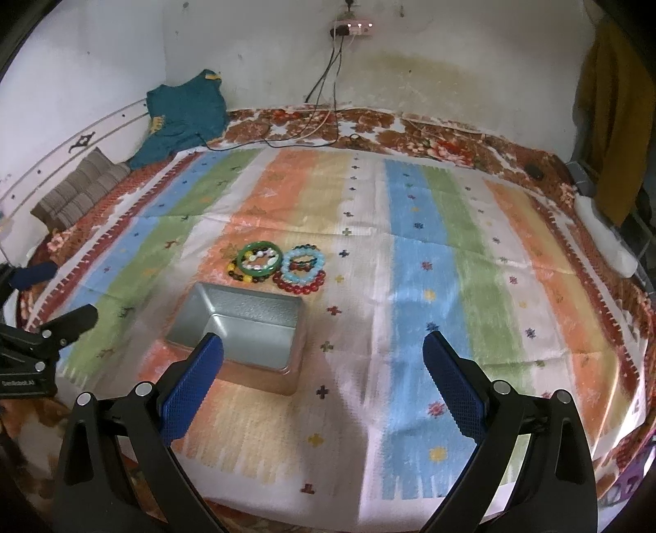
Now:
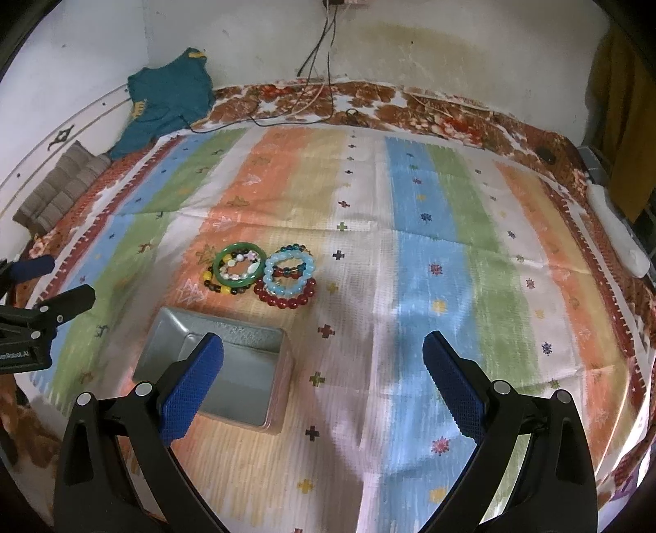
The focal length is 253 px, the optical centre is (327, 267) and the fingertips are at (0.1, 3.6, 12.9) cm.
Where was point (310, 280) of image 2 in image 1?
[320, 272]
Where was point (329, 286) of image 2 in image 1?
[336, 277]
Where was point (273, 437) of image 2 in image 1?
[287, 396]
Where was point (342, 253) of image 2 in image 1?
[347, 252]
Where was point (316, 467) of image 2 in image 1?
[326, 422]
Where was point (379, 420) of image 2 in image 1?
[380, 382]
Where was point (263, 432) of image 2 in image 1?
[278, 391]
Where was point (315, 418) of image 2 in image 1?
[325, 378]
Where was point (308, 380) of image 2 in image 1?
[319, 347]
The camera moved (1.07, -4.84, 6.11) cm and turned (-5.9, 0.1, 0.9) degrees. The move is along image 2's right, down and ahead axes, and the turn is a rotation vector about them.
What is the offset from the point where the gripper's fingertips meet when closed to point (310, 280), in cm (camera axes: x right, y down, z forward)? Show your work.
Same point in image 1: (320, 272)
Lens distortion: small
Without the rotation = (320, 272) rotated by (5.9, -0.1, -0.9) degrees = (319, 246)
Shift in y = 246 - 280 = -34 px
Pixels from centre = 246 - 267 = -21 px
Depth = (focal length * move down - pixels from centre * move ahead) / shift = (253 * (-4.84) - (-21) * 6.11) / (-34) = (-1224.52 - (-128.31)) / (-34) = -1096.21 / (-34) = 32.2 cm
Right of the camera = (x - centre x) * depth / focal length = (310 - 327) * 32.2 / 253 = -2.2 cm
Down from the camera = (y - centre y) * depth / focal length = (280 - 267) * 32.2 / 253 = 1.7 cm
From the fingertips = (right, down, depth) - fingertips = (-2.2, 1.7, 32.2) - (0.1, 3.6, 12.9) = (-2.3, -1.9, 19.3) cm
Is that point where the fingertips would close? no
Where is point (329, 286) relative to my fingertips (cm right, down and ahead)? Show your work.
Same point in image 1: (336, 277)
Lens distortion: small
Without the rotation = (336, 277) rotated by (5.9, -0.1, -0.9) degrees = (336, 251)
Shift in y = 251 - 286 = -35 px
Pixels from centre = 251 - 267 = -16 px
Depth = (focal length * move down - pixels from centre * move ahead) / shift = (253 * (-4.84) - (-16) * 6.11) / (-35) = (-1224.52 - (-97.76)) / (-35) = -1126.76 / (-35) = 32.2 cm
Right of the camera = (x - centre x) * depth / focal length = (329 - 327) * 32.2 / 253 = 0.3 cm
Down from the camera = (y - centre y) * depth / focal length = (286 - 267) * 32.2 / 253 = 2.4 cm
From the fingertips = (right, down, depth) - fingertips = (0.3, 2.4, 32.2) - (0.1, 3.6, 12.9) = (0.2, -1.2, 19.3) cm
Is that point where the fingertips would close? no
